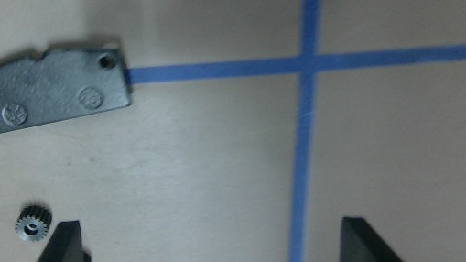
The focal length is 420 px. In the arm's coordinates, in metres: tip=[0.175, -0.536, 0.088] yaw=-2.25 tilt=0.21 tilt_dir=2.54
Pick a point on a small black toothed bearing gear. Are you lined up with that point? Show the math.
Small black toothed bearing gear: pixel (33, 223)
Going straight down, the gripper lands at: (193, 117)
Error right in the picture: about -0.104 m
Error up in the picture: about -0.067 m
Picture right, in the arm's axes = (cos(yaw), sin(yaw)) = (cos(-2.25), sin(-2.25)) = (-0.628, -0.778)
Picture up, in the arm's axes = (-sin(yaw), cos(yaw)) = (0.778, -0.628)
Move = error right * picture right + error up * picture up = -0.104 * (-0.628, -0.778) + (-0.067) * (0.778, -0.628) = (0.013, 0.123) m
Target = tip + move = (0.175, -0.536) + (0.013, 0.123) = (0.188, -0.413) m
Distance to move = sqrt(0.013^2 + 0.123^2) = 0.124 m
Lined up (within 0.02 m)? 0.124 >= 0.02, so no
